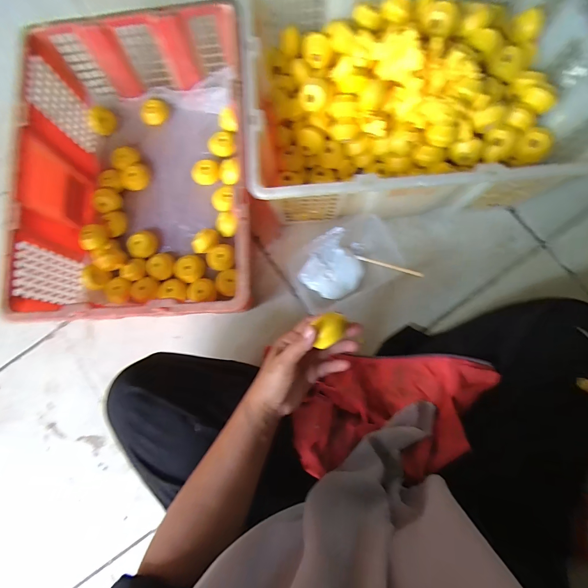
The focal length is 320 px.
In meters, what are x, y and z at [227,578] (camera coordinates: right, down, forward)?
(-0.052, 0.221, 0.234)

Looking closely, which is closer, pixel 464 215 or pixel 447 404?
pixel 447 404

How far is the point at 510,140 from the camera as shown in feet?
1.718

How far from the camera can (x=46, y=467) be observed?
524 millimetres

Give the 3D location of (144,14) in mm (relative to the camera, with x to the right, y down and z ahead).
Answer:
(-232, -429, 509)

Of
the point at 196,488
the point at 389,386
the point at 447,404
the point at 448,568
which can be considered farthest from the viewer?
the point at 389,386

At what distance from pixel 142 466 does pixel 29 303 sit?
0.991ft

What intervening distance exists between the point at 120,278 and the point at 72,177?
0.655 ft

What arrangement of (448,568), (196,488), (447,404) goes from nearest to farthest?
(448,568), (196,488), (447,404)

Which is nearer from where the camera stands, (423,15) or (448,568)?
(448,568)

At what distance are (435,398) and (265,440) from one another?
0.790 feet

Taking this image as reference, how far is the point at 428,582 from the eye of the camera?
0.709 ft

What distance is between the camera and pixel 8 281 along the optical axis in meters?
0.429

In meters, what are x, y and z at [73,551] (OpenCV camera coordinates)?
(-0.377, 0.440, 0.500)

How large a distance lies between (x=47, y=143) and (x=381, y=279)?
0.599m

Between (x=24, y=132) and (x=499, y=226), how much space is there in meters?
0.783

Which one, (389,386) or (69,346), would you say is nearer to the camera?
(389,386)

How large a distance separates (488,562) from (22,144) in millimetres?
722

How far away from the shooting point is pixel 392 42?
486mm

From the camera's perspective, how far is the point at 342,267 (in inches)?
22.50

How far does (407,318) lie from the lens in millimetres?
570

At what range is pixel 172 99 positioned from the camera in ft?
2.115

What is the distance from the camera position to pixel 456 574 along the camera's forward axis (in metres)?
0.215
